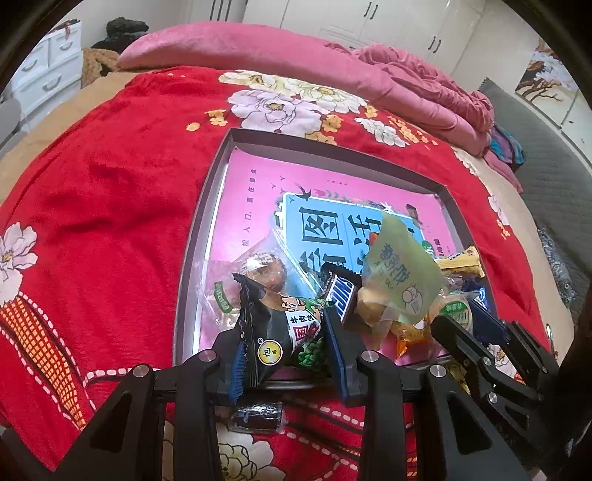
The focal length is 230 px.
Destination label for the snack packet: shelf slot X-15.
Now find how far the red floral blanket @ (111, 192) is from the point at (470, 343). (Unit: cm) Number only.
30.8
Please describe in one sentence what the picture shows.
Black gripper fingers are positioned at a shallow, grey-rimmed box of assorted packaged snacks, which rests on a red floral blanket on a bed.
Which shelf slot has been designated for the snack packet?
Shelf slot X-15.
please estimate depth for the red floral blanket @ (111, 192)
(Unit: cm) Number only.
15.9
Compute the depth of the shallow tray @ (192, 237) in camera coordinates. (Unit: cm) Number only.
13.7
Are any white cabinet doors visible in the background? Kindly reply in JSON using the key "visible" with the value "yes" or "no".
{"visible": "yes"}
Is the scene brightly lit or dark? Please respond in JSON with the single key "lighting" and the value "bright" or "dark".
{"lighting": "bright"}
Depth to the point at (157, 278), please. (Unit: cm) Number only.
14.0
